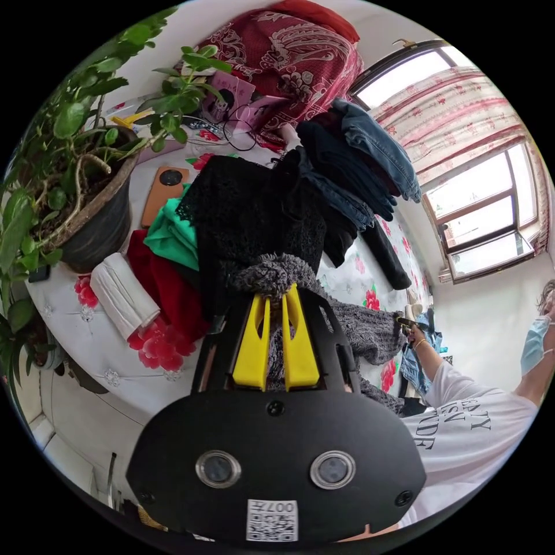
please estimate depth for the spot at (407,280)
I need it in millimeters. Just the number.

699

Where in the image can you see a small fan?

not found

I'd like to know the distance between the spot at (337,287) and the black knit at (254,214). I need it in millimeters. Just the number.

350

